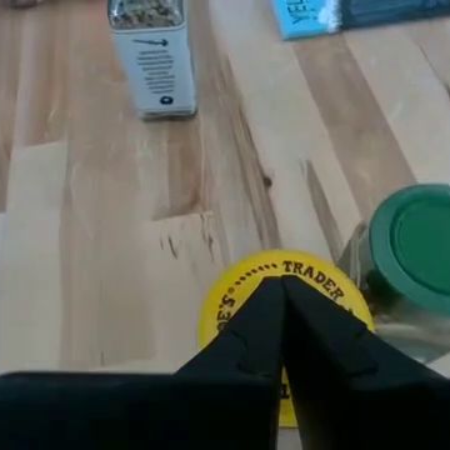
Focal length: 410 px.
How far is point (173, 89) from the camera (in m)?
0.268
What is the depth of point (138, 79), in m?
0.258
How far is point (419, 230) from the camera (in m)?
0.126
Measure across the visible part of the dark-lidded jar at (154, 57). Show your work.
Real span ≈ 4.3 cm
Edge pixels: (120, 61), (190, 53)
Apparent span = sqrt((190 - 120)^2 + (61 - 53)^2) = 70 px
